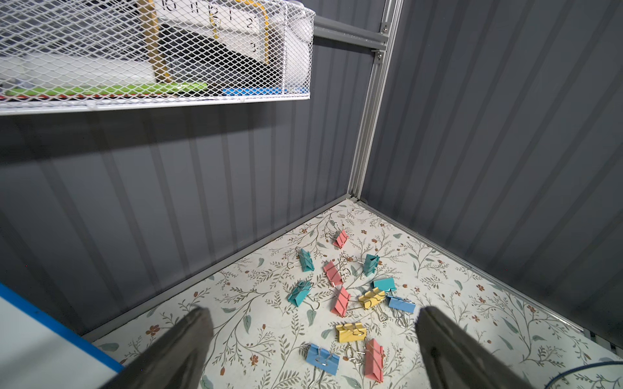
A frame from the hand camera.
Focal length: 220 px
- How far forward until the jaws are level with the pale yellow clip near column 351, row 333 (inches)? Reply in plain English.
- 7 inches from the fingertips.
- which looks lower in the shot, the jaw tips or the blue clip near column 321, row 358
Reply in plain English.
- In the shot, the blue clip near column 321, row 358 appears lower than the jaw tips.
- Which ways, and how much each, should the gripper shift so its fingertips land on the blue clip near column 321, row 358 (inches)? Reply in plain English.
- 1 inch right, 11 inches down and 5 inches forward to reach the blue clip near column 321, row 358.
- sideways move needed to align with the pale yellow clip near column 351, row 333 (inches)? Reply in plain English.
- Probably 3 inches right.
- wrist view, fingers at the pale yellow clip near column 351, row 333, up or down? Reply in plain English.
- Down, in its own frame.
